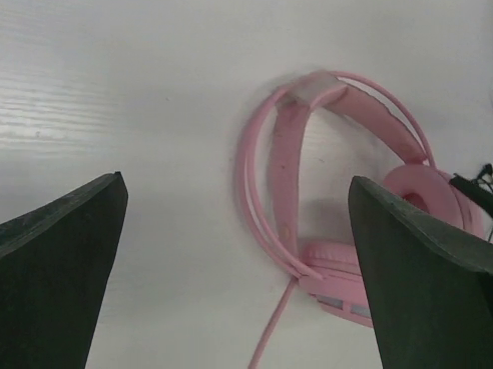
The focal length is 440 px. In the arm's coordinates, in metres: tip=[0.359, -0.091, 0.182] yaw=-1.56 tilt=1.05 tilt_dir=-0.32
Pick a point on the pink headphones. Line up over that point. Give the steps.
Pink headphones: at (325, 271)
Going straight down, the gripper lands at: (122, 172)
Gap right in the picture ~ 0.142 m
Gap up in the picture ~ -0.075 m
Picture right, in the arm's axes = (cos(yaw), sin(yaw)) = (cos(-1.56), sin(-1.56)) = (0.011, -1.000)
Picture up, in the arm's axes = (-sin(yaw), cos(yaw)) = (1.000, 0.011)
Move = gap right * picture right + gap up * picture up = 0.142 * (0.011, -1.000) + (-0.075) * (1.000, 0.011) = (-0.073, -0.143) m
Goal = tip + move = (0.359, -0.091) + (-0.073, -0.143) = (0.286, -0.234) m
Length of the move = sqrt((-0.073)**2 + (-0.143)**2) = 0.161 m
Already lined up (within 0.02 m)? 0.161 >= 0.02, so no
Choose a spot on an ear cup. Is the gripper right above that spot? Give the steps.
Ear cup: at (416, 183)
Going straight down, the gripper lands at: (122, 172)
Gap right in the picture ~ 0.233 m
Gap up in the picture ~ -0.010 m
Picture right, in the arm's axes = (cos(yaw), sin(yaw)) = (cos(-1.56), sin(-1.56)) = (0.011, -1.000)
Picture up, in the arm's axes = (-sin(yaw), cos(yaw)) = (1.000, 0.011)
Move = gap right * picture right + gap up * picture up = 0.233 * (0.011, -1.000) + (-0.010) * (1.000, 0.011) = (-0.007, -0.233) m
Goal = tip + move = (0.359, -0.091) + (-0.007, -0.233) = (0.352, -0.324) m
Length of the move = sqrt((-0.007)**2 + (-0.233)**2) = 0.233 m
Lined up (within 0.02 m)? 0.233 >= 0.02, so no
